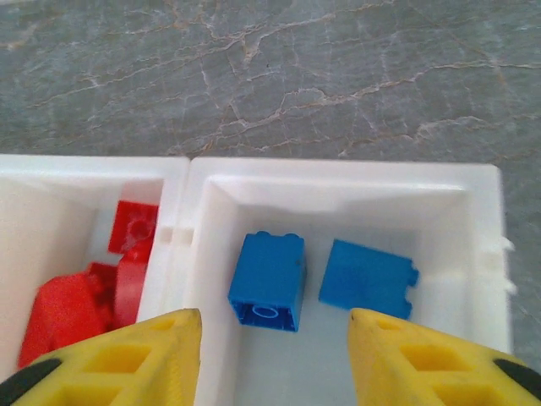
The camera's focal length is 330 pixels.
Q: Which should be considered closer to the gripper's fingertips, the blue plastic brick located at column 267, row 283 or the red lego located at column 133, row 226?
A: The blue plastic brick.
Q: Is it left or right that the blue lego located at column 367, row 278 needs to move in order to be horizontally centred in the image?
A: Left.
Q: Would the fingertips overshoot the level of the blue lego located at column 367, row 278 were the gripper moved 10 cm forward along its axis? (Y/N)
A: Y.
